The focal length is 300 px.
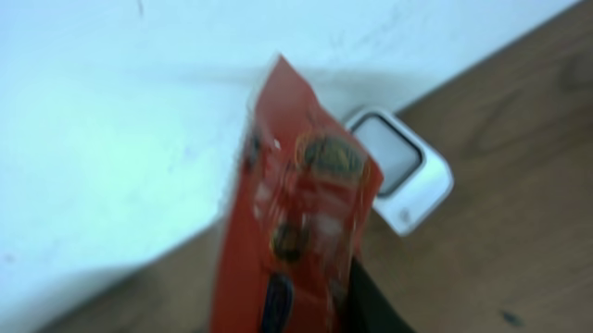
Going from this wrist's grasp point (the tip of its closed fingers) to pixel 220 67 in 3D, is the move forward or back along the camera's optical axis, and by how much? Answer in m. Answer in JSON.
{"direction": "forward", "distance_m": 0.186}

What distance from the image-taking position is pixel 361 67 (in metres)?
0.342

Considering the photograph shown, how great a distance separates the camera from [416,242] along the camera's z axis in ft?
1.146

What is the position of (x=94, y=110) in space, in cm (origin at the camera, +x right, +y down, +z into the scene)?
(-18.6, -5.1, 27.0)

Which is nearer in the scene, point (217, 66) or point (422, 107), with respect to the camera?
point (217, 66)

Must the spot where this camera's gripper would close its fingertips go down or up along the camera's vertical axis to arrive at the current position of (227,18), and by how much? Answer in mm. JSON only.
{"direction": "up", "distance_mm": 157}

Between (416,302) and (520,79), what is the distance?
307 mm

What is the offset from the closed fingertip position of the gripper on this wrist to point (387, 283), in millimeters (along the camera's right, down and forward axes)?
(103, 100, 248)

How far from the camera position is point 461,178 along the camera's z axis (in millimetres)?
358

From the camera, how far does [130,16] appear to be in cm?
22.3

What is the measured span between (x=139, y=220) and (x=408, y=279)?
0.360m

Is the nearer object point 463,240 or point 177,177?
point 463,240

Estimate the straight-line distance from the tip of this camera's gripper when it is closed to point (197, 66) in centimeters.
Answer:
23.5

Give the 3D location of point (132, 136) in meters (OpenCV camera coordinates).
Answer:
(-0.171, -0.031, 0.306)

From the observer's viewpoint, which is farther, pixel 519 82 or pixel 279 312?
pixel 519 82

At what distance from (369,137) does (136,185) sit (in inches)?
11.13

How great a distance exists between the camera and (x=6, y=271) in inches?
16.10

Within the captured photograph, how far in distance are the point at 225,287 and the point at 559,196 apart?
37.8cm

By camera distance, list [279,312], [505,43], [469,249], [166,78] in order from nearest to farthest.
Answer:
[279,312] < [166,78] < [469,249] < [505,43]

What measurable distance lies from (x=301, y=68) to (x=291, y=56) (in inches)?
0.78

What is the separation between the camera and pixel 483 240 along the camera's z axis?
1.061 feet

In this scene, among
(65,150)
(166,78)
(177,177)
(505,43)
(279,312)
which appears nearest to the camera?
(279,312)

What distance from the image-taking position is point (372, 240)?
371 mm

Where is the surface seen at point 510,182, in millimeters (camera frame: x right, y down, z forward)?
(238, 18, 335)

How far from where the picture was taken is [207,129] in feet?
1.097

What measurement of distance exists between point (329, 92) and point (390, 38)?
8.7cm

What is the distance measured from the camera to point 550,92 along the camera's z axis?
358 mm
